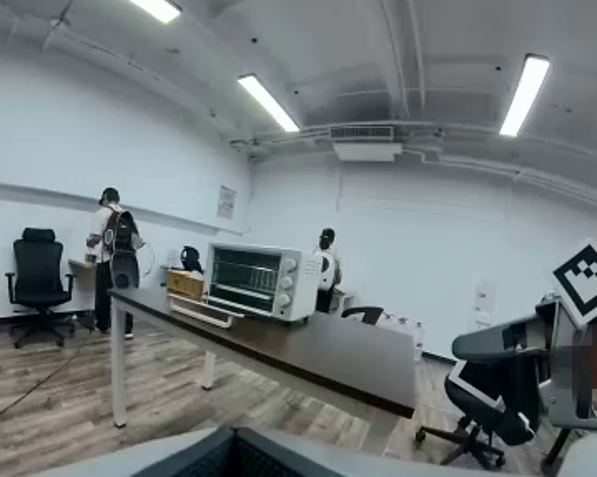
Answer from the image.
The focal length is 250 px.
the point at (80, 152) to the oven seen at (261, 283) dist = 9.1 feet.
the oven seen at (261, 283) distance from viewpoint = 3.1 feet.
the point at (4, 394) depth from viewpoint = 2.0 feet.
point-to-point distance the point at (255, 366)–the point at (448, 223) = 13.1 feet.
